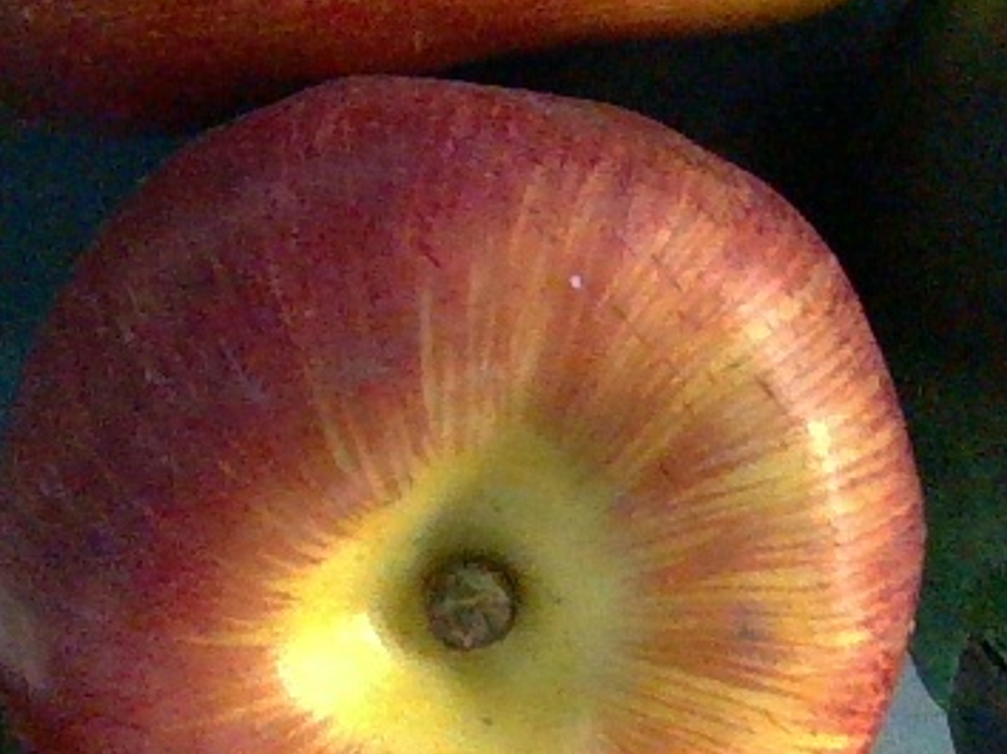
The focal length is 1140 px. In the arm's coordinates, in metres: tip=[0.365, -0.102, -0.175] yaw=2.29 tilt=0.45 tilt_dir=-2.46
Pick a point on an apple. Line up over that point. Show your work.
Apple: at (450, 564)
Spot straight below the gripper: (482, 671)
Error right in the image ≈ -0.005 m
Error up in the image ≈ 0.015 m
Image right, in the arm's axes = (cos(yaw), sin(yaw)) = (cos(2.29), sin(2.29)) = (-0.659, 0.752)
Image up, in the arm's axes = (-sin(yaw), cos(yaw)) = (-0.752, -0.659)
Move = error right × image right + error up × image up = -0.005 × (-0.659, 0.752) + 0.015 × (-0.752, -0.659) = (-0.008, -0.014) m
Goal = tip + move = (0.365, -0.102) + (-0.008, -0.014) = (0.357, -0.116) m
Distance to move = √((-0.008)² + (-0.014)²) = 0.016 m
Lined up before the move (within 0.02 m)? 0.016 < 0.02, so yes
